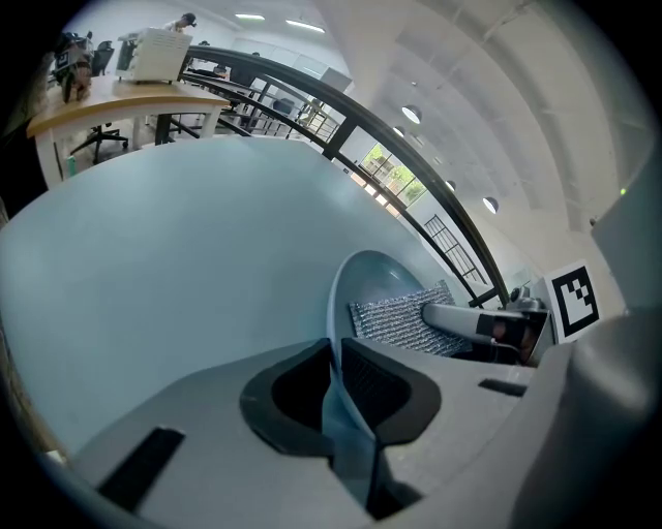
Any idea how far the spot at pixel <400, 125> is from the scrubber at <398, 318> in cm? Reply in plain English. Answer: That's roughly 718.9 cm.
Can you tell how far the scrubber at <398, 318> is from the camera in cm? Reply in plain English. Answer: The scrubber at <398, 318> sits about 16.5 cm away.
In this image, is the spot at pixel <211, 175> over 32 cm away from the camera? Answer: No
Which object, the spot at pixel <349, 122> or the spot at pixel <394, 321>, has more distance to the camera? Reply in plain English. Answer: The spot at pixel <349, 122>, it's more distant.
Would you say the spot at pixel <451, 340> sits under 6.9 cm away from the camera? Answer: No
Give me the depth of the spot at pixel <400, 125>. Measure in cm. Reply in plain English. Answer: 440.7 cm or so.
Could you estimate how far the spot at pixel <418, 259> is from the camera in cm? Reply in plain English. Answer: The camera is 50.0 cm from the spot at pixel <418, 259>.
